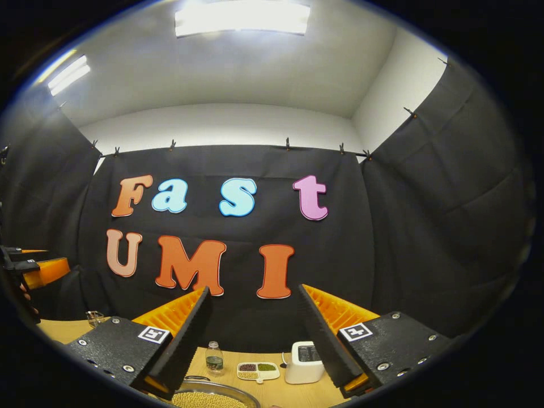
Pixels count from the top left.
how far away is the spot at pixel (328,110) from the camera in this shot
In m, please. approximately 2.337 m
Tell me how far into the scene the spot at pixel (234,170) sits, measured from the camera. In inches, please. approximately 37.2 in
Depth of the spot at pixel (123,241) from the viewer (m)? approximately 0.708 m
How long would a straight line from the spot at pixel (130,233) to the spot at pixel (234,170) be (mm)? approximately 693 mm
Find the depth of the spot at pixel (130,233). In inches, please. approximately 28.8 in
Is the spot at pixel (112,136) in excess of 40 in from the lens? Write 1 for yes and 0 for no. 1
